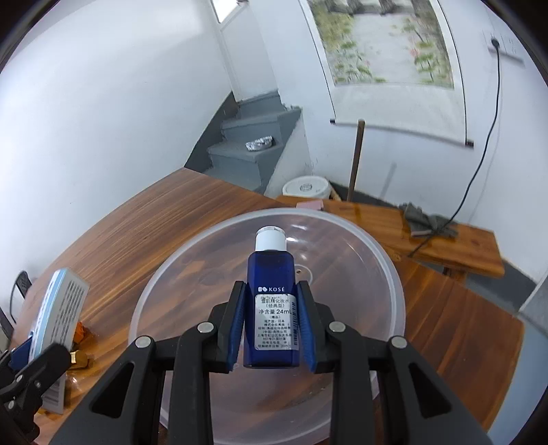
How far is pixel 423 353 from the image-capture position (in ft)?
0.328

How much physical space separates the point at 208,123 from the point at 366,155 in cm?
147.2

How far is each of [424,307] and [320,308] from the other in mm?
104

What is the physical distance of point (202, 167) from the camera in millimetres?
1899

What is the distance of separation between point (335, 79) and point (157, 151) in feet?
5.008

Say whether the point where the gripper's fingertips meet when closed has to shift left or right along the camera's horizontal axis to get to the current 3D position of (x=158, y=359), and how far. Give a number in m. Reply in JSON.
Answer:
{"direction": "left", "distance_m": 0.044}

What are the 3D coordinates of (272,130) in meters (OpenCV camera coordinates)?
(0.015, -0.679, 1.274)

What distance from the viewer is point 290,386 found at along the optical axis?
0.385 feet

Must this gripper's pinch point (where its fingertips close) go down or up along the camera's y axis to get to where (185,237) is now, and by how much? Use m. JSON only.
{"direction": "up", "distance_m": 0.031}

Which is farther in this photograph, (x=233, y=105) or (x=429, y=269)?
(x=233, y=105)

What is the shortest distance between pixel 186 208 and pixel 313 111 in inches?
43.52

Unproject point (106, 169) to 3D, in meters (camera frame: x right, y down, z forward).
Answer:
(-1.397, -0.553, 1.342)

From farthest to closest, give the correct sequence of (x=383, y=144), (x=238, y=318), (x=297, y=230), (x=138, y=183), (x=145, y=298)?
(x=138, y=183), (x=383, y=144), (x=297, y=230), (x=145, y=298), (x=238, y=318)

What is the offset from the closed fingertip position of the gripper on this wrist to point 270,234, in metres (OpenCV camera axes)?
(-0.001, -0.036, 0.008)

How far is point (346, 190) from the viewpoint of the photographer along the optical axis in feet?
4.137

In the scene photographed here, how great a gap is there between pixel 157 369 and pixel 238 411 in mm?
89

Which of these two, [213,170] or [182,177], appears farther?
[213,170]

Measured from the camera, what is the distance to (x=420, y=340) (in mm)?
108

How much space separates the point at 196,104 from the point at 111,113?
0.802 meters

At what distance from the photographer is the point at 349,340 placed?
70mm

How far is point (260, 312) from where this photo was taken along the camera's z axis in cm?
10.4

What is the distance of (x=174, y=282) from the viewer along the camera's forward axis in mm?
204

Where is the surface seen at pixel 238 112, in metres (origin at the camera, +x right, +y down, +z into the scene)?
(-0.318, -1.219, 1.857)

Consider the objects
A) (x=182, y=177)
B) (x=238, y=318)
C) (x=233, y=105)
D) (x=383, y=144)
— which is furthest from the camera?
(x=233, y=105)

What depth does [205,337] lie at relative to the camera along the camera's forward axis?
7.1cm

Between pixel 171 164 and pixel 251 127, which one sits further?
pixel 171 164

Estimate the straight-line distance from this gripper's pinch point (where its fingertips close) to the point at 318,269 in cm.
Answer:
7.8
